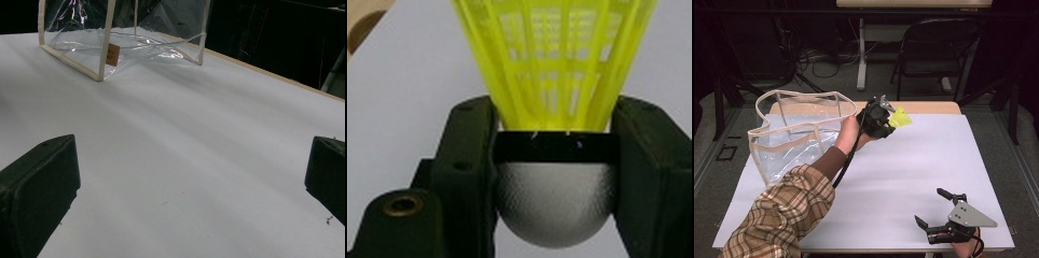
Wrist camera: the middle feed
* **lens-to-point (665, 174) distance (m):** 0.067
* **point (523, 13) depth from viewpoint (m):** 0.074
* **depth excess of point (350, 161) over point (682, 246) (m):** 0.223
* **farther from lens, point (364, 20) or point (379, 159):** point (364, 20)
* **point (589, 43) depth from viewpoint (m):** 0.075
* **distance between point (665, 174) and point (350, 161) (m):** 0.260
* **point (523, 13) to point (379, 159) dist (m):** 0.235
